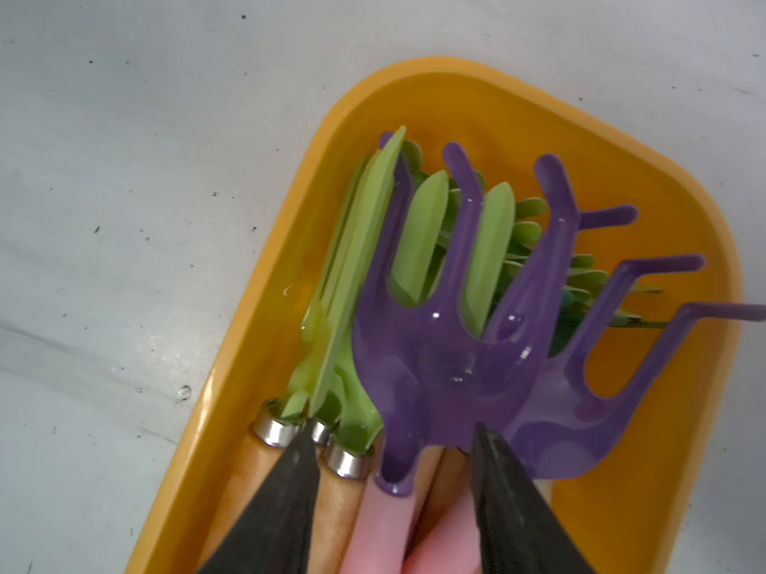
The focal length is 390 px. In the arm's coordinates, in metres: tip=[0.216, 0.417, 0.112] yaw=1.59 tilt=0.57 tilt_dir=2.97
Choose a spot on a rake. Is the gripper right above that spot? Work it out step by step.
Rake: at (433, 359)
Going straight down, the gripper lands at: (389, 404)
Gap right in the picture ≈ 0.014 m
Gap up in the picture ≈ 0.014 m
Picture right, in the arm's axes = (cos(yaw), sin(yaw)) = (cos(1.59), sin(1.59)) = (-0.019, 1.000)
Picture up, in the arm's axes = (-sin(yaw), cos(yaw)) = (-1.000, -0.019)
Move = gap right × picture right + gap up × picture up = 0.014 × (-0.019, 1.000) + 0.014 × (-1.000, -0.019) = (-0.014, 0.014) m
Target = tip + move = (0.216, 0.417) + (-0.014, 0.014) = (0.202, 0.431) m
Length of the move = √((-0.014)² + 0.014²) = 0.01980 m
Lined up (within 0.02 m)? 0.01980 < 0.02, so yes
